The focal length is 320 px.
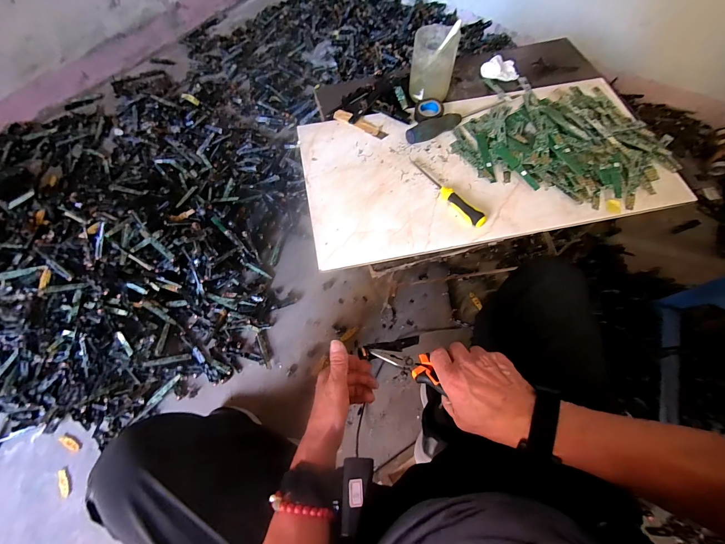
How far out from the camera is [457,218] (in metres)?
0.483

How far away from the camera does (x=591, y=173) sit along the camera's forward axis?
0.495 m

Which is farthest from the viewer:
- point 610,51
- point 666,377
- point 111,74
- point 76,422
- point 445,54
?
point 111,74

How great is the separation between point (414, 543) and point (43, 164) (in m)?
1.418

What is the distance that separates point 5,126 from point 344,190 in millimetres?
1258

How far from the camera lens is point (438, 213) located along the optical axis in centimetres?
48.6

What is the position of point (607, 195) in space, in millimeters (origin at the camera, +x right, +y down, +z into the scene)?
(375, -117, 487)

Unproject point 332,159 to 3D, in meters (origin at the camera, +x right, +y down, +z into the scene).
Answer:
(-0.049, -0.187, 0.527)

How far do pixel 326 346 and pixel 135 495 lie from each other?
54.0 cm

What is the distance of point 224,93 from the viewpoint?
1.152 meters

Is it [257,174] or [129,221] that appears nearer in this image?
[129,221]

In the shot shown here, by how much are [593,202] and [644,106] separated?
2.717 feet

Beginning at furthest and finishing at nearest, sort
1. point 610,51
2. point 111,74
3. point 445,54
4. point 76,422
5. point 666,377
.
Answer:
point 111,74
point 610,51
point 76,422
point 666,377
point 445,54

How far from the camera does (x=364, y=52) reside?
1205mm

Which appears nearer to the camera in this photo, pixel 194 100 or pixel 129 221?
pixel 129 221

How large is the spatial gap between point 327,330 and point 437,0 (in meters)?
1.253

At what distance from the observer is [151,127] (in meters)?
1.082

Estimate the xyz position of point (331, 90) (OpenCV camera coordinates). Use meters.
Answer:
(-0.057, -0.335, 0.586)

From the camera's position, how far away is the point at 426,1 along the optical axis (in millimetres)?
1182

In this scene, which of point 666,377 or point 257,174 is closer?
point 666,377

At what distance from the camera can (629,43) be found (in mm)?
929

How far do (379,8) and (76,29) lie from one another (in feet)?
3.408

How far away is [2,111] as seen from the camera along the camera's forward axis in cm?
98.7
